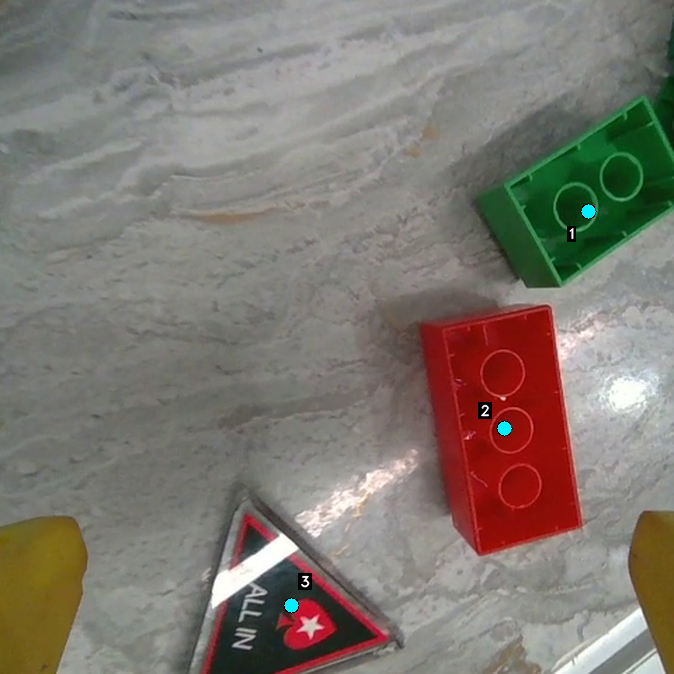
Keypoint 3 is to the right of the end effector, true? no
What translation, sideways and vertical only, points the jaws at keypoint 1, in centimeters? right 6.4 cm; up 3.8 cm
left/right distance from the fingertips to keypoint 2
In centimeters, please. right 4.2 cm
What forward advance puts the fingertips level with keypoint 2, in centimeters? 6.1 cm
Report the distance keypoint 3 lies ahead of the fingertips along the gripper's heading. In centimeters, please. 4.0 cm
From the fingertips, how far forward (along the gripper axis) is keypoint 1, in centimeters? 8.1 cm
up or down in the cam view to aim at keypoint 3 down
